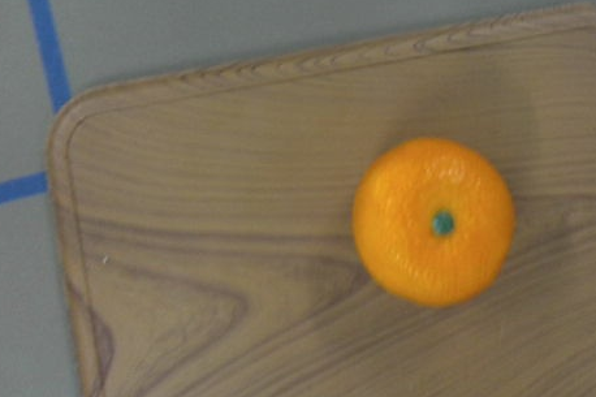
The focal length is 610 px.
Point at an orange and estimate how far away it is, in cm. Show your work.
Pixel: (432, 205)
Opposite edges: (356, 190), (507, 251)
Span in the image = √((507 - 356)² + (251 - 190)²) = 163 px
Physical span ≈ 6.8 cm
Depth = focal length · physical span / span in the image = 610 · 6.8 / 163 = 25.4 cm
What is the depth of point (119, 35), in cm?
30.7
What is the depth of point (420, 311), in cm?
29.6
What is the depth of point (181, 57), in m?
0.308
